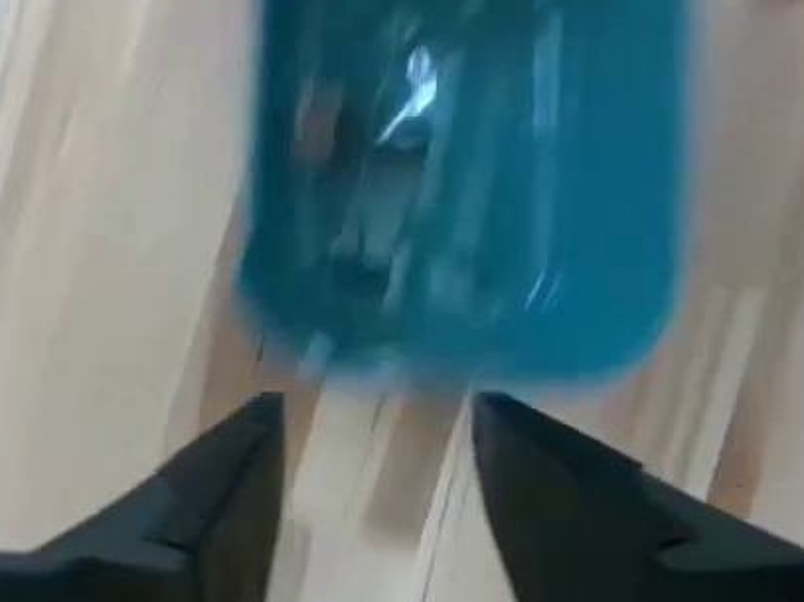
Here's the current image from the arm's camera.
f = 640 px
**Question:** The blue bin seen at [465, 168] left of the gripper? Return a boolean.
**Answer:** False

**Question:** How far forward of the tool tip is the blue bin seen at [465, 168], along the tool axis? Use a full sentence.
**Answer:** The axial distance from the jaws to the blue bin seen at [465, 168] is 11.0 centimeters.

